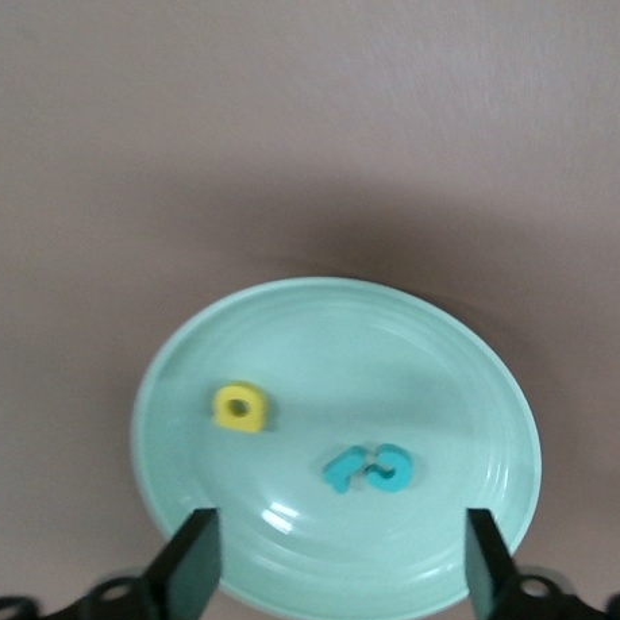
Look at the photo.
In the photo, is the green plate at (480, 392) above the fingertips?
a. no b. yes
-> b. yes
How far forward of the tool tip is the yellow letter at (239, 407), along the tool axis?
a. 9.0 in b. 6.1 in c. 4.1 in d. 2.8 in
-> c. 4.1 in
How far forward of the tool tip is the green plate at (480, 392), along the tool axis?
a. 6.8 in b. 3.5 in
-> b. 3.5 in
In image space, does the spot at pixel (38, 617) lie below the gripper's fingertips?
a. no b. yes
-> b. yes
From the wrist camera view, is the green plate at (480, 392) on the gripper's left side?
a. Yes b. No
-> b. No
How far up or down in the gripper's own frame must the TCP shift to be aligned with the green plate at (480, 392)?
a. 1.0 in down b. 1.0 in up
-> b. 1.0 in up
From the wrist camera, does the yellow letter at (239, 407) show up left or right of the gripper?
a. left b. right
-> a. left
